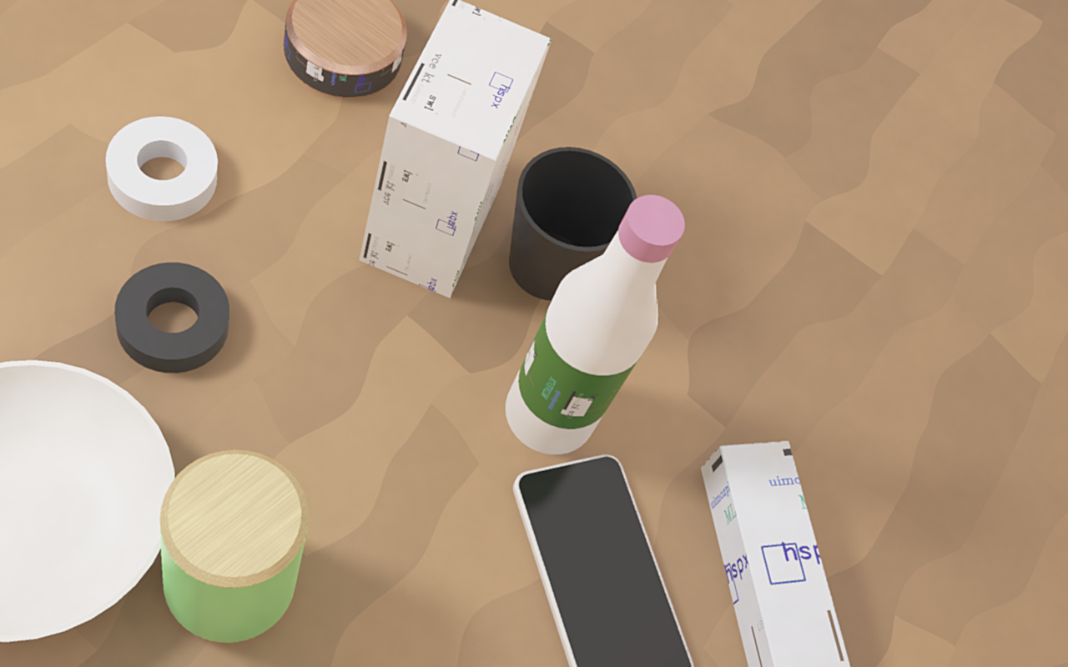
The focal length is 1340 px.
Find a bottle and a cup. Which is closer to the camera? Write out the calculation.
Bottle: pixel (594, 333), depth ~ 72.9 cm
Cup: pixel (567, 213), depth ~ 91.6 cm
Compare the depths: 72.9 < 91.6
Closer: bottle
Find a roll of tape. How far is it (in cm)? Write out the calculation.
Pixel: (172, 289)
Endpoints: (115, 317), (229, 317)
Span in the image = 229 - 115 = 114 px
Actual span ~ 6.7 cm
Distance = focal length * actual span / span in the image = 1340 * 6.7 / 114 = 78.8 cm
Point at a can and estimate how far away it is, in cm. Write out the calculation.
Pixel: (345, 45)
Endpoints: (284, 49), (404, 49)
Span in the image = 404 - 284 = 120 px
Actual span ~ 8.3 cm
Distance = focal length * actual span / span in the image = 1340 * 8.3 / 120 = 92.7 cm
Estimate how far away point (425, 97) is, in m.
0.768
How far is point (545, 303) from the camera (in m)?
0.910
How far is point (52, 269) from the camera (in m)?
0.841
